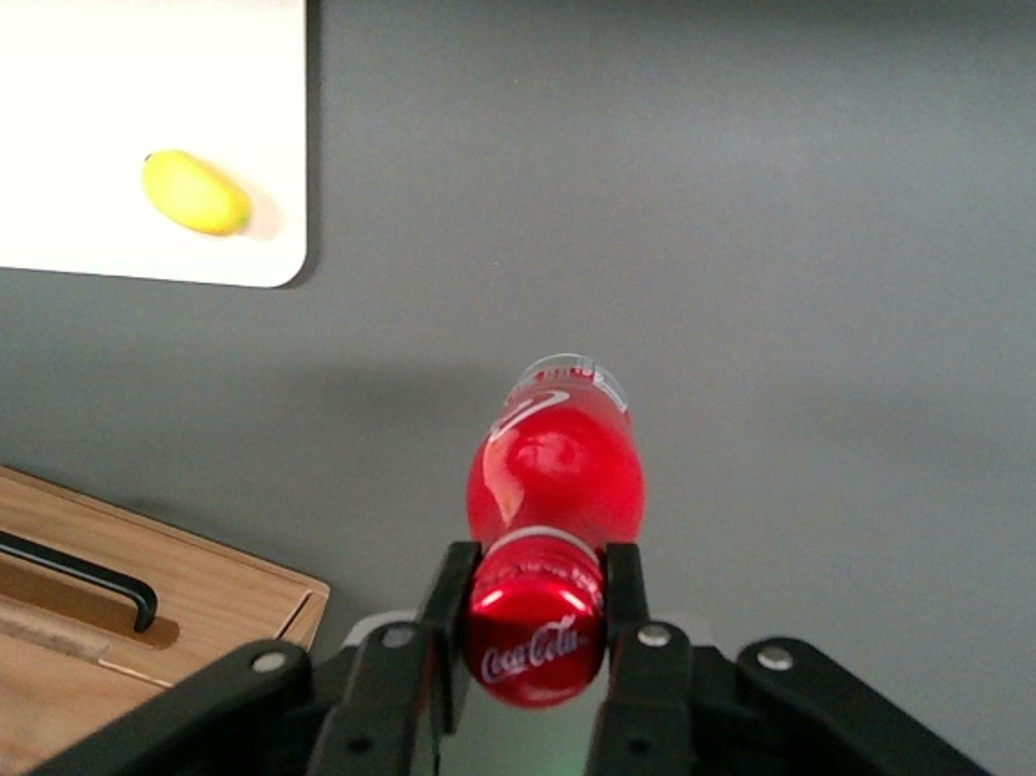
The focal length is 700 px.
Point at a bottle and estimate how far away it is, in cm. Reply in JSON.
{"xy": [556, 494], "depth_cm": 18.3}
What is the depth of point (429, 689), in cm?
10.8
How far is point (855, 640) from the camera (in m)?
0.65
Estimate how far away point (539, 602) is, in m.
0.13
